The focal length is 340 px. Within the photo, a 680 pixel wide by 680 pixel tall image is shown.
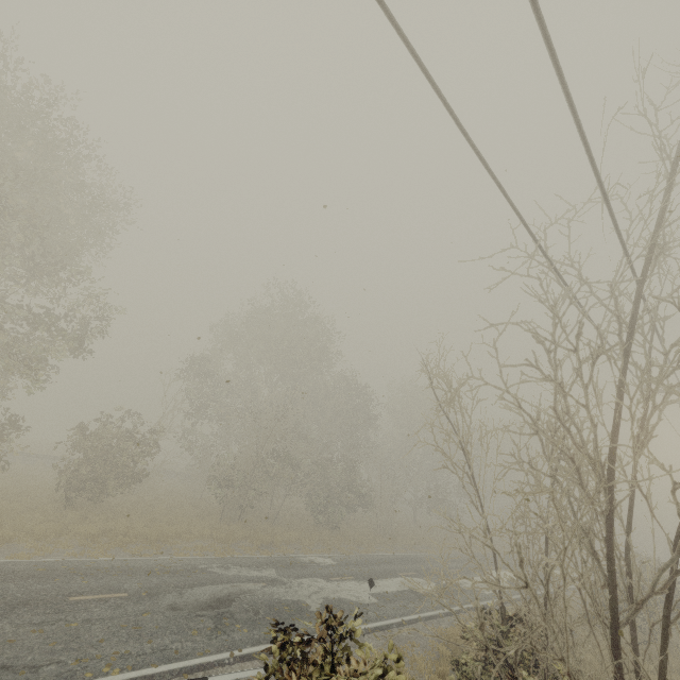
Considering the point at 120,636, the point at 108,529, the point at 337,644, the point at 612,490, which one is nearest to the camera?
the point at 337,644

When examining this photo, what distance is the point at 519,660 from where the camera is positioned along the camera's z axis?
27.0ft

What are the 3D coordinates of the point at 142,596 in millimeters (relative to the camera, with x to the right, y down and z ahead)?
(-6078, 7912, 10484)

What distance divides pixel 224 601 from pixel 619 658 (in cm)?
1068

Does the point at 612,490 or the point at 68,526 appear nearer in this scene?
the point at 612,490

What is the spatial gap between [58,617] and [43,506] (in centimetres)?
1143

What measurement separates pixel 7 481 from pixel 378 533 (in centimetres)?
2627

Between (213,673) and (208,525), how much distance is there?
14.8 m

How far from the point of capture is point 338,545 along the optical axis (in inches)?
888

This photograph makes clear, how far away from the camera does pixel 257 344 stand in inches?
1214

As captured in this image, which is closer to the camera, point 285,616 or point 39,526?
point 285,616

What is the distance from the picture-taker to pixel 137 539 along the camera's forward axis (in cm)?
1574

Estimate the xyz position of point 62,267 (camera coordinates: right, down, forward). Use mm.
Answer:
(-12373, -3241, 15141)

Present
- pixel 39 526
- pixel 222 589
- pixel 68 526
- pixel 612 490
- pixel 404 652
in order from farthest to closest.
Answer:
1. pixel 68 526
2. pixel 39 526
3. pixel 222 589
4. pixel 404 652
5. pixel 612 490

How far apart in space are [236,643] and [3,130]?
2096 centimetres

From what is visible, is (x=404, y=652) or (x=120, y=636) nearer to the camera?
(x=120, y=636)

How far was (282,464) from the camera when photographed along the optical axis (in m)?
25.0

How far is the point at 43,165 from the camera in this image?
14.3 m

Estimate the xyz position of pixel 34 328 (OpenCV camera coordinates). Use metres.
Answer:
(-13.12, -0.48, 14.60)

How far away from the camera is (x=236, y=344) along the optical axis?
3156cm

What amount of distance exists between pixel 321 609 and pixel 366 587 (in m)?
3.92

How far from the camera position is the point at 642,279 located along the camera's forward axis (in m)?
7.56

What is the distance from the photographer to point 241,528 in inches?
858
